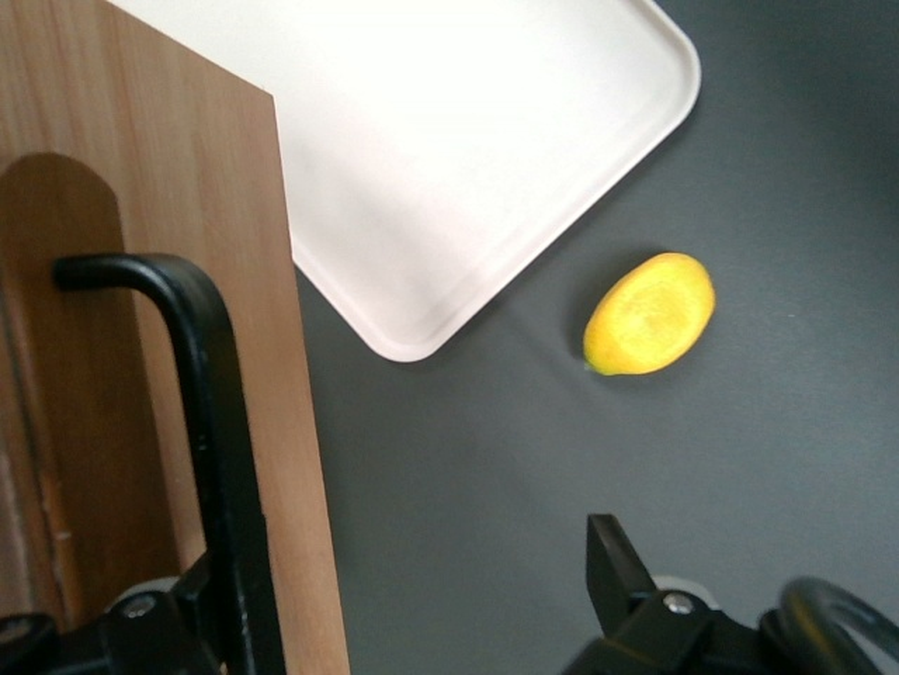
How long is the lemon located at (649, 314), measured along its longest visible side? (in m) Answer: 0.086
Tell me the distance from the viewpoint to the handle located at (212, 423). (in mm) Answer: 108
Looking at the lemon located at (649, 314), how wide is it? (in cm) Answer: 5.7
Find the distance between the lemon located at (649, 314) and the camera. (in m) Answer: 0.313
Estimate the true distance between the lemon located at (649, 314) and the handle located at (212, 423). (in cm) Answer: 26.2
